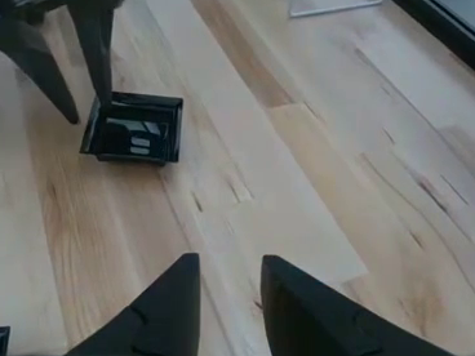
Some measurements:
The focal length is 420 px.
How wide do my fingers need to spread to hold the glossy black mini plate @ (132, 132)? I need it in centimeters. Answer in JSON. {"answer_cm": 6.3}
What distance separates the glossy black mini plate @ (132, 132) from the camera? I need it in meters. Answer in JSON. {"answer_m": 0.292}
